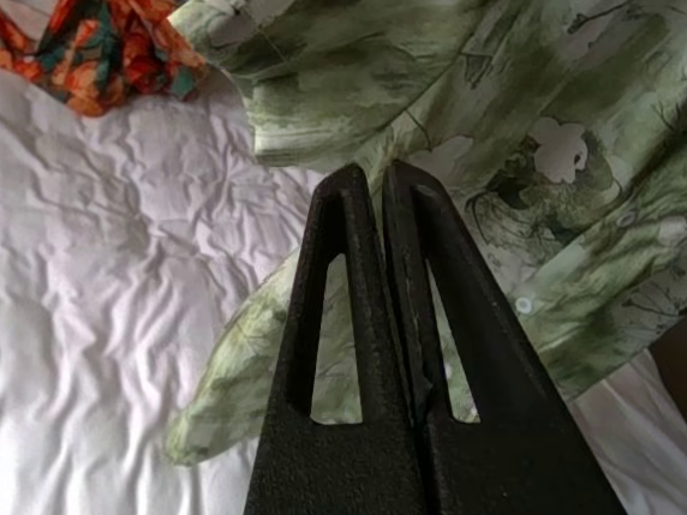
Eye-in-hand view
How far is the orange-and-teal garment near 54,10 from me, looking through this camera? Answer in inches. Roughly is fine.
The camera is 38 in from the orange-and-teal garment near 54,10.
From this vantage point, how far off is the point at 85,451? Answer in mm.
Roughly 738 mm.
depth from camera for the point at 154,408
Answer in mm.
Depth: 794 mm.
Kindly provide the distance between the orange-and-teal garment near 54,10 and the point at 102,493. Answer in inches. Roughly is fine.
The distance is about 24 in.
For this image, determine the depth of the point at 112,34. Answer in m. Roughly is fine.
Roughly 0.99 m.
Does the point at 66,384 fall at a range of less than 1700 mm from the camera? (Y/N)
Y
